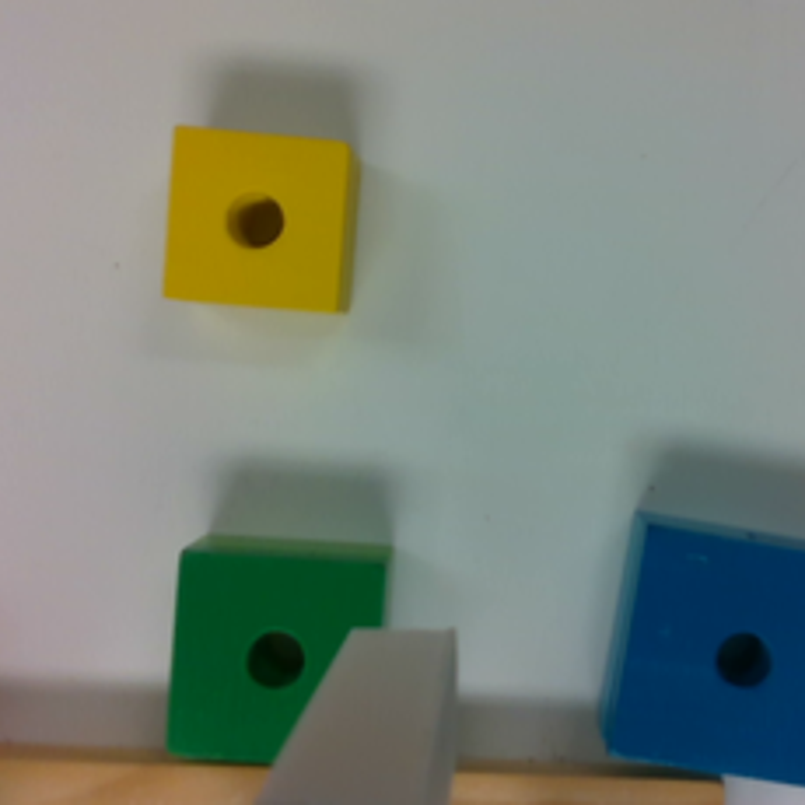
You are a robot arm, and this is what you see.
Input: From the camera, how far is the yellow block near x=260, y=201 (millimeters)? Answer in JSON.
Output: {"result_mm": 325}
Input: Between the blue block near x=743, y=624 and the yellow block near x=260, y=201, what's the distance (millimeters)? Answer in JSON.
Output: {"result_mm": 191}
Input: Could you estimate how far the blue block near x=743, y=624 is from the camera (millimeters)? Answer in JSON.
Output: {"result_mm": 315}
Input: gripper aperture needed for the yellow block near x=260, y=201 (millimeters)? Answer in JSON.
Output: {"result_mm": 51}
